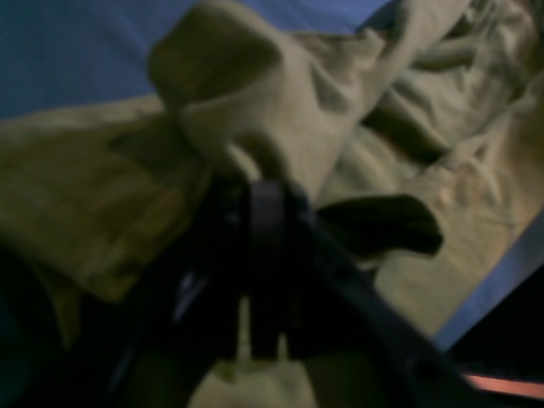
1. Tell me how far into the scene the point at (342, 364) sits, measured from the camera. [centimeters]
Depth: 7.6 cm.
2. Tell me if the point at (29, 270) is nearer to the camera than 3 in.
No
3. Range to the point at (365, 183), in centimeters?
About 25.9 cm.
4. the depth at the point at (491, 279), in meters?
Approximately 0.311 m.
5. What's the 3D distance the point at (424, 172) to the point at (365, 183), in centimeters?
Straight line: 4.8 cm.
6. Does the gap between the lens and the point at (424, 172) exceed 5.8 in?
Yes
